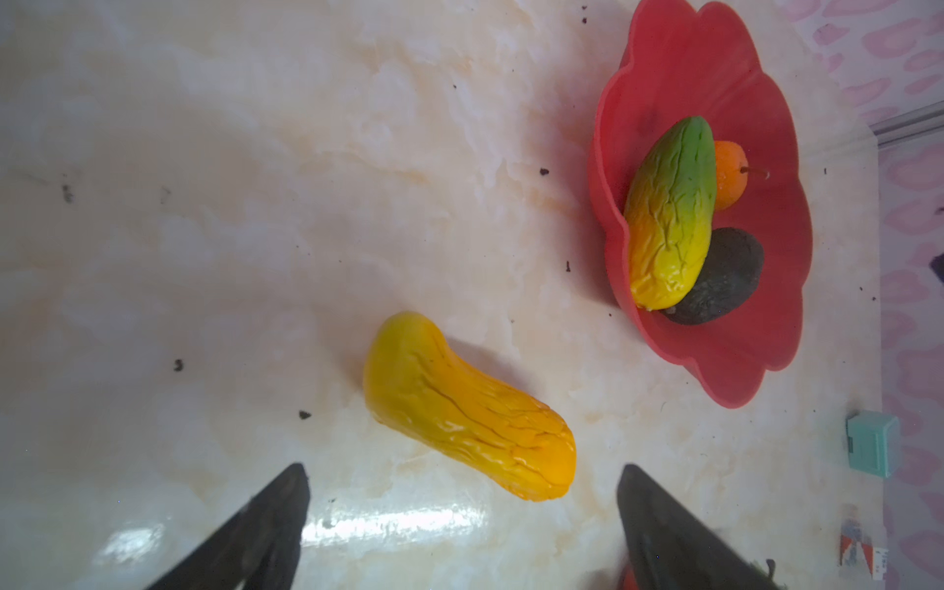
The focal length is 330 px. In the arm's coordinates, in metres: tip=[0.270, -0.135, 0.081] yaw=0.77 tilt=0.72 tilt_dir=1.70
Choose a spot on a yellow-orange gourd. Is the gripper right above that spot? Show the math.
Yellow-orange gourd: pixel (470, 409)
Going straight down, the gripper lands at: (410, 443)
Gap right in the picture ≈ 0.022 m
Gap up in the picture ≈ 0.010 m
Picture right, in the arm's axes = (cos(yaw), sin(yaw)) = (cos(0.77), sin(0.77)) = (0.718, 0.696)
Picture up, in the arm's axes = (-sin(yaw), cos(yaw)) = (-0.696, 0.718)
Move = gap right × picture right + gap up × picture up = 0.022 × (0.718, 0.696) + 0.010 × (-0.696, 0.718) = (0.009, 0.022) m
Target = tip + move = (0.270, -0.135) + (0.009, 0.022) = (0.279, -0.113) m
Distance to move = √(0.009² + 0.022²) = 0.024 m
Lined up (within 0.02 m)? 0.024 ≥ 0.02, so no
